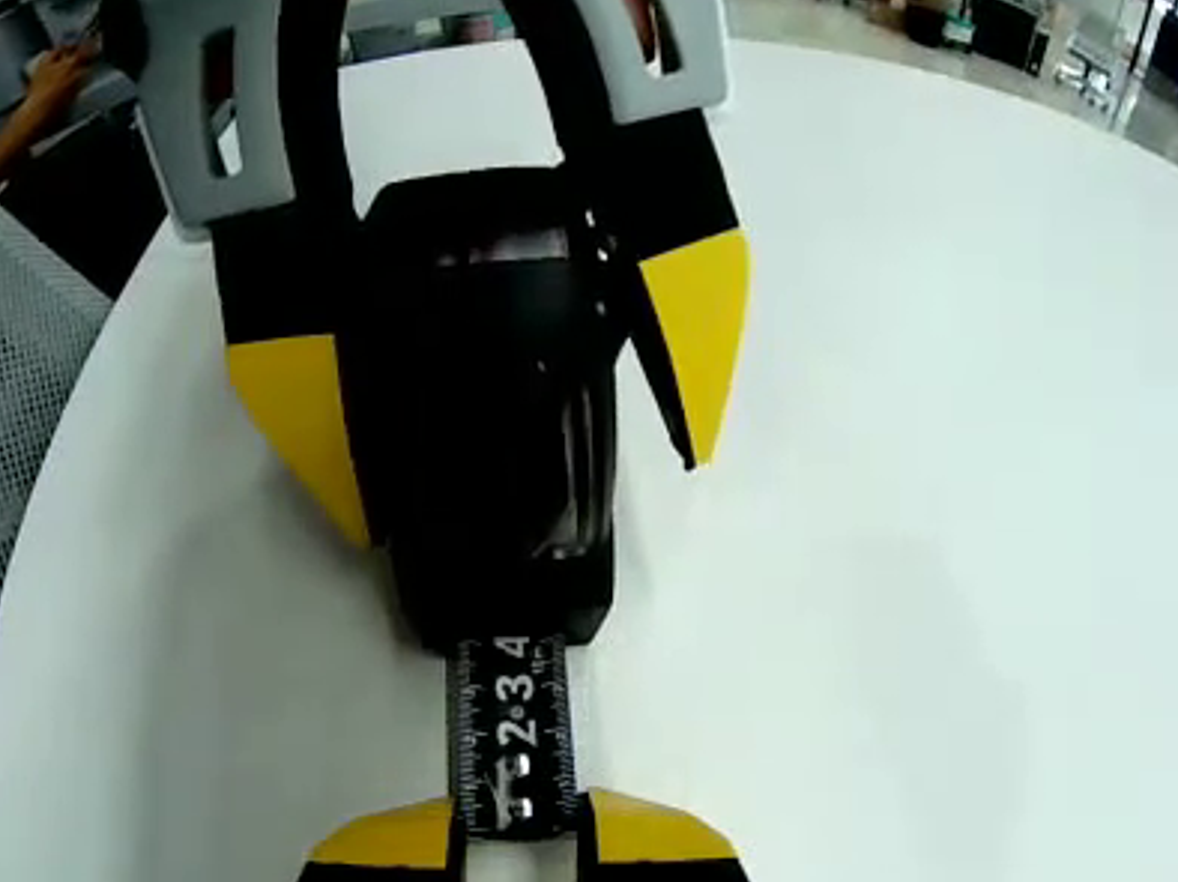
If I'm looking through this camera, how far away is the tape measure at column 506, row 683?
Approximately 129 millimeters.
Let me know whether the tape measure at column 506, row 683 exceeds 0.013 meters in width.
yes
